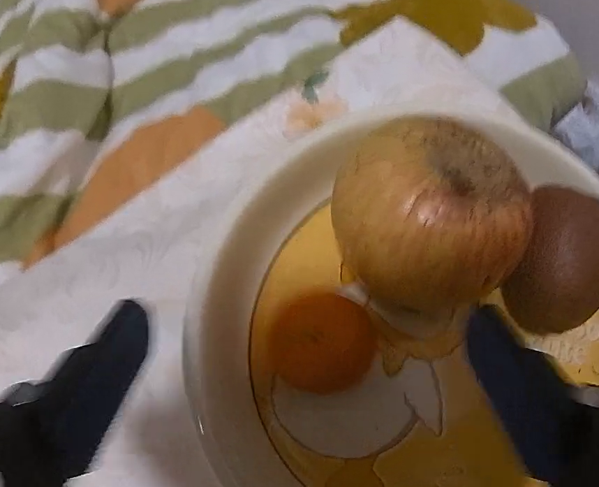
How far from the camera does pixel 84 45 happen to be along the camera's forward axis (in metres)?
0.455

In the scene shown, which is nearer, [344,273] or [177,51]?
[344,273]

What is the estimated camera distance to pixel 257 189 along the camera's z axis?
0.516 feet

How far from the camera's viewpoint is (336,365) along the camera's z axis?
0.137 m

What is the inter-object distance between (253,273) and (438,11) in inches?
14.44

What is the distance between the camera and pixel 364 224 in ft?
0.427

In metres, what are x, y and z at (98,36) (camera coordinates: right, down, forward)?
(-0.273, -0.267, 0.481)

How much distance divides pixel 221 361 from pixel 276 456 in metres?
0.041

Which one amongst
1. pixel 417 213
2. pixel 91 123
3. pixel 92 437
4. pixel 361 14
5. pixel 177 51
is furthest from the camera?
pixel 177 51

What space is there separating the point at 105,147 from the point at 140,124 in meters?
0.048

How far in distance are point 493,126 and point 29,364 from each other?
0.234 m

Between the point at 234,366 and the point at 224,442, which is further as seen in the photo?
the point at 234,366

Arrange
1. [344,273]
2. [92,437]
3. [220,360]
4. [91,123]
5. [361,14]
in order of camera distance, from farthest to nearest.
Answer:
[361,14], [91,123], [344,273], [220,360], [92,437]

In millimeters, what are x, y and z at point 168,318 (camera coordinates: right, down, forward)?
(-54, 32, 173)

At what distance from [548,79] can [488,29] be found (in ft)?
0.274

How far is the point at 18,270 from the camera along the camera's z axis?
320 mm

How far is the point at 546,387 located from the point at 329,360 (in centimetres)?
7.4

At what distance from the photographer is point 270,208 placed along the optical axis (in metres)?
0.165

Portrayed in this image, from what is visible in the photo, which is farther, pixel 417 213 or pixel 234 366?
pixel 234 366

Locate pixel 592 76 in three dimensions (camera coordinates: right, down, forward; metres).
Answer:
(0.480, -0.257, 0.545)

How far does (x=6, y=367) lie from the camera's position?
6.23 inches

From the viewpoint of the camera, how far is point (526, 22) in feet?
1.225

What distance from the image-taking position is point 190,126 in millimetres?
379
